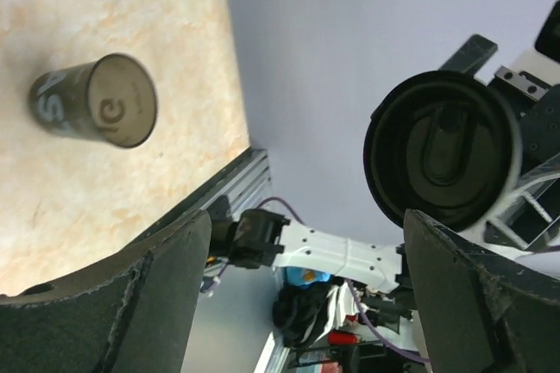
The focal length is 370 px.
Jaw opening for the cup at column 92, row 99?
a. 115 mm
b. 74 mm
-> b
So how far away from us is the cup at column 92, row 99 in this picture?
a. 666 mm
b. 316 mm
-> b
